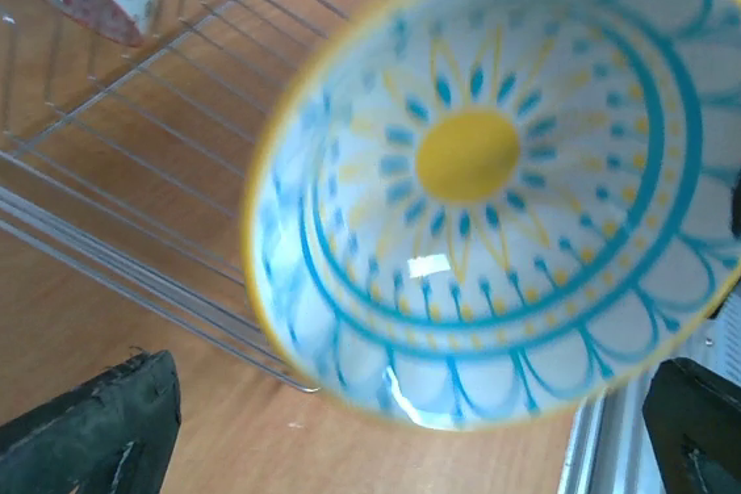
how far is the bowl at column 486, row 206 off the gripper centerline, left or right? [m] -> right by 0.023
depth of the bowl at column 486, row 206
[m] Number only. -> 0.160
